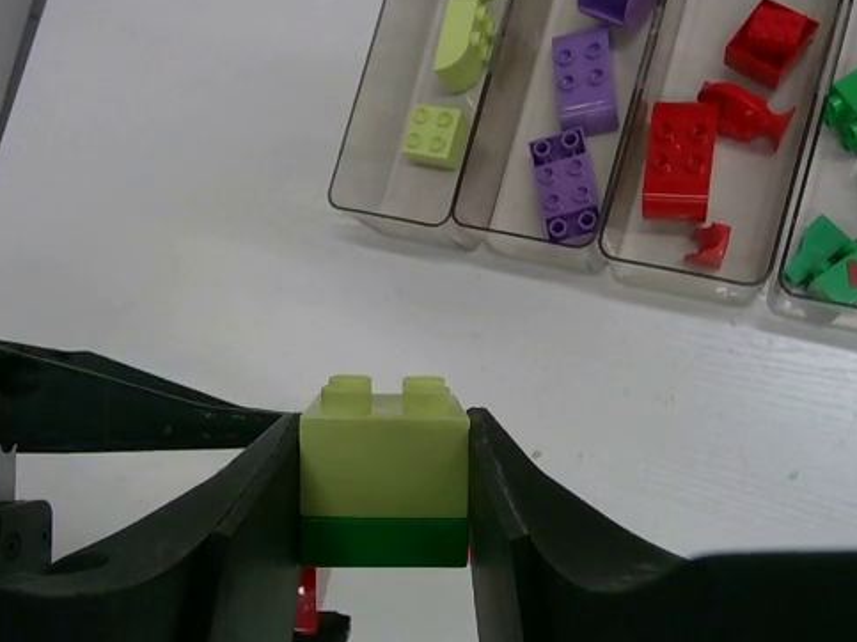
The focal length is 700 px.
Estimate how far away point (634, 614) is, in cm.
4.4
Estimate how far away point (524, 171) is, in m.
0.42
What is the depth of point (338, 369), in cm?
45.4
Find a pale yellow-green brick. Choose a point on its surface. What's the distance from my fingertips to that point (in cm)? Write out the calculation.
Where the fingertips would meet: at (388, 425), depth ≈ 14.9 cm
Pale yellow-green brick: at (380, 454), depth ≈ 13.1 cm
Forward = object depth - fingertip depth = 13.1 - 14.9 = -1.8 cm
Right of the fingertips ≈ -0.1 cm
Down from the fingertips ≈ 0.3 cm
Total distance = √(forward² + right² + down²) = √((-1.8)² + (-0.1)² + 0.3²) = 1.8 cm
